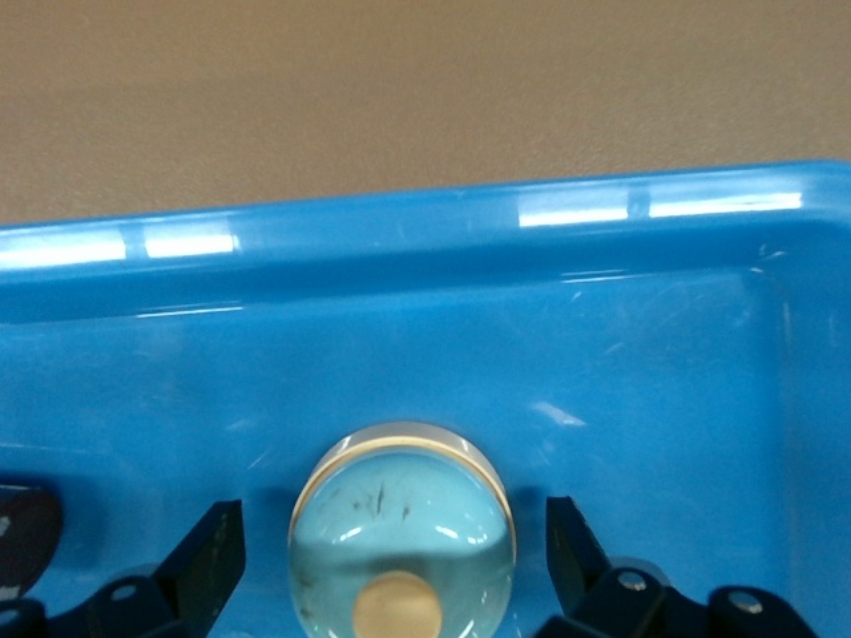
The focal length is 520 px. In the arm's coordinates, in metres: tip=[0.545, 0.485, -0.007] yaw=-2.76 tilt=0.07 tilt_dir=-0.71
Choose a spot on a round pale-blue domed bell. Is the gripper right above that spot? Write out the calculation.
Round pale-blue domed bell: pixel (404, 534)
Spot straight below the gripper: (394, 508)
Offset right in the picture: about 0.006 m
Offset up in the picture: about 0.010 m (measured parallel to the ground, though from here the point appears below the landing spot)
Picture right, in the arm's axes = (cos(yaw), sin(yaw)) = (cos(-2.76), sin(-2.76)) = (-0.928, -0.372)
Picture up, in the arm's axes = (-sin(yaw), cos(yaw)) = (0.372, -0.928)
Move = offset right * picture right + offset up * picture up = 0.006 * (-0.928, -0.372) + 0.010 * (0.372, -0.928) = (-0.002, -0.012) m
Goal = tip + move = (0.545, 0.485) + (-0.002, -0.012) = (0.543, 0.473) m
Length of the move = sqrt((-0.002)^2 + (-0.012)^2) = 0.012 m
Lined up (within 0.02 m)? 0.012 < 0.02, so yes
